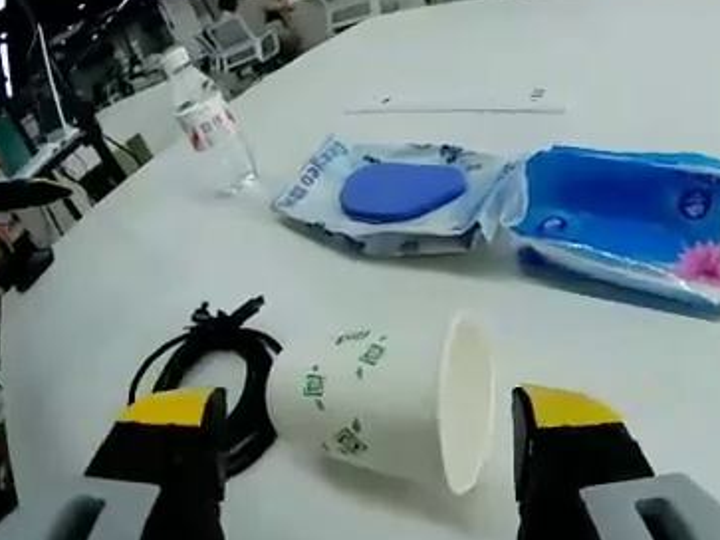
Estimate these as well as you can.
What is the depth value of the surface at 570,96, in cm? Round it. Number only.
37
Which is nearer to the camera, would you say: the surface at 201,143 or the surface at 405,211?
surface at 405,211
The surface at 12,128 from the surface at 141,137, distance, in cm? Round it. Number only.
86
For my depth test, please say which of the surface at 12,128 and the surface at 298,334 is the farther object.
surface at 12,128
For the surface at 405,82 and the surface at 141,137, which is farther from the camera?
surface at 141,137
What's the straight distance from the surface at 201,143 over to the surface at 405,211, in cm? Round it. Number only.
27
